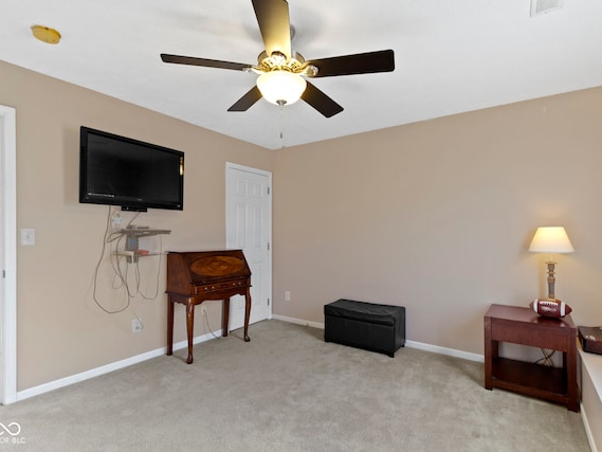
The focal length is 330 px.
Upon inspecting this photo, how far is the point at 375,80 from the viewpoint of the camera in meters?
2.51

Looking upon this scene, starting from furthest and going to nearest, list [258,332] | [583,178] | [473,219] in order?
1. [258,332]
2. [473,219]
3. [583,178]

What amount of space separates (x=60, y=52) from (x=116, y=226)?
1365 millimetres

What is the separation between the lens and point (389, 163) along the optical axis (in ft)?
11.8

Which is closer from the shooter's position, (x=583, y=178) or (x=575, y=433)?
(x=575, y=433)

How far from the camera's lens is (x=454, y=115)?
10.4ft

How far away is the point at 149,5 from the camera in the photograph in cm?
176

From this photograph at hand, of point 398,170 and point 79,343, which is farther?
point 398,170

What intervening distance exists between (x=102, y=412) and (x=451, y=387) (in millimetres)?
2531

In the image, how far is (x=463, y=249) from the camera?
3122mm

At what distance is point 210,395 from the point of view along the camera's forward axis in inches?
97.6

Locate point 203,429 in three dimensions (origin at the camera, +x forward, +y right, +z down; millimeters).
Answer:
(2066, -601, 1265)

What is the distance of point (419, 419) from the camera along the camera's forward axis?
6.95 ft

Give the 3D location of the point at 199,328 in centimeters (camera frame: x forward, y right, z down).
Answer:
(365, -111, 113)

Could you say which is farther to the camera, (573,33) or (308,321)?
(308,321)

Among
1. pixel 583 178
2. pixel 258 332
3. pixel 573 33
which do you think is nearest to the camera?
pixel 573 33

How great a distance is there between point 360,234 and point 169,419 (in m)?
2.54

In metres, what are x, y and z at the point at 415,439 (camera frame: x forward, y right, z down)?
(1.92, 0.68, 1.27)

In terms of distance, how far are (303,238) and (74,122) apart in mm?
2644

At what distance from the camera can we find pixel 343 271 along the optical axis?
3.95 metres

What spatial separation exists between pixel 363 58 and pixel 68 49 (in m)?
1.94

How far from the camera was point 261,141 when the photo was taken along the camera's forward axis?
13.8 ft

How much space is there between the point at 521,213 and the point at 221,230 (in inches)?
122
